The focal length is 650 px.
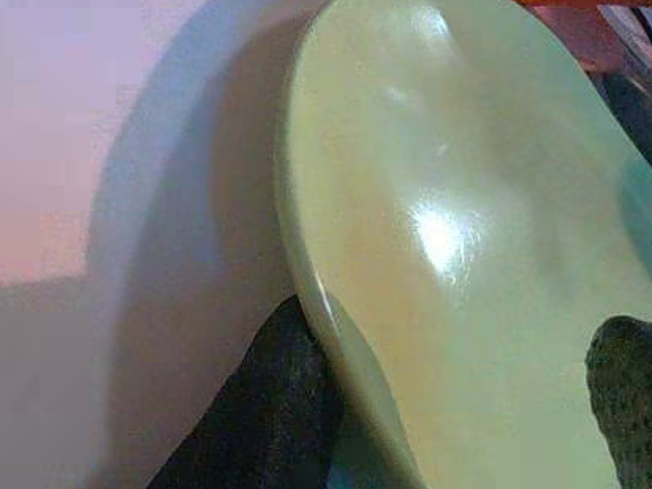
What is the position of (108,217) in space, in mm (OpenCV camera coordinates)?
(-34, -4, 106)

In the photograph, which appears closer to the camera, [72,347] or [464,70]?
[72,347]

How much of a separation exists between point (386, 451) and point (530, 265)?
102mm

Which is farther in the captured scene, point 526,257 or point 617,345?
point 526,257

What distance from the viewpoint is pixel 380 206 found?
0.462 feet

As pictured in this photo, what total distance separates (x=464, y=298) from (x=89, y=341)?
0.276ft

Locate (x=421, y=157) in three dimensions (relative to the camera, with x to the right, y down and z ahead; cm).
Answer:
(2.5, -2.2, 16.5)

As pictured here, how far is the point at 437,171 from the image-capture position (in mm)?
167

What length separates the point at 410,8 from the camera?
0.579 feet

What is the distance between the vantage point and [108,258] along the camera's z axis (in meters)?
0.10

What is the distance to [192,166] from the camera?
120 millimetres

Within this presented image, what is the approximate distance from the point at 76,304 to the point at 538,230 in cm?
13.7

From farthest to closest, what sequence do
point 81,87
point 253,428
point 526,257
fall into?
point 526,257 > point 81,87 > point 253,428

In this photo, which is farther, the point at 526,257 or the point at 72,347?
the point at 526,257

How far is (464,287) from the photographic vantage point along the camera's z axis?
149mm

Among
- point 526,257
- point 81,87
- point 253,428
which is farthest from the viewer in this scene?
point 526,257

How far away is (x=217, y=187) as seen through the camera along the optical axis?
0.398 ft

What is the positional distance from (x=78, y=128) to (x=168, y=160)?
0.01 m

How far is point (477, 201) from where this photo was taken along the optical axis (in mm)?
174

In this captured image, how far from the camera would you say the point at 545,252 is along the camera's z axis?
0.603 feet

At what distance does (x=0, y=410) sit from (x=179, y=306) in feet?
0.10

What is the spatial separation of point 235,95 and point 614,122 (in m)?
0.17

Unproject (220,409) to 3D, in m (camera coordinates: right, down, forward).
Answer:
(-0.012, 0.019, 0.072)
